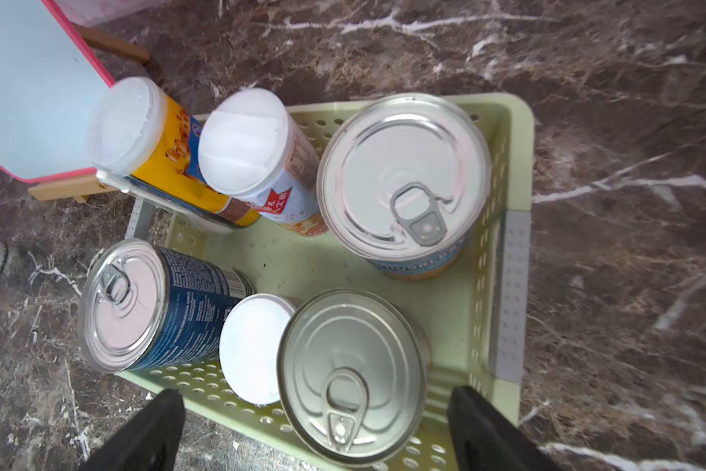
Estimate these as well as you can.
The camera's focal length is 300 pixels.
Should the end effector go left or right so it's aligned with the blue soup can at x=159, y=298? Going by the photo, left.
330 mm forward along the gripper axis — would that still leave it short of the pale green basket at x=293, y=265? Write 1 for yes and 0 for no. 0
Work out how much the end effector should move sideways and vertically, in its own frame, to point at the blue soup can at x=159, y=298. In the gripper's frame, pointing the fingers straight at the blue soup can at x=159, y=298 calls for a shift of 10.3 cm to the left and 3.6 cm down.
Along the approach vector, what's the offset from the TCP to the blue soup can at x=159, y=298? 9.7 cm ahead.
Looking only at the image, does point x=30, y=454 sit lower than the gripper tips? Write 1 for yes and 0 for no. 1.
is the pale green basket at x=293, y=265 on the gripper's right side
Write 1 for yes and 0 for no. 0
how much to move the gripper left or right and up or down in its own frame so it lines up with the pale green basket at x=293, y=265 Move the gripper 2.0 cm to the left and 6.5 cm down.
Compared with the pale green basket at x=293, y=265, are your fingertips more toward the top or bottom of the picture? The fingertips are nearer the bottom of the picture than the pale green basket at x=293, y=265.
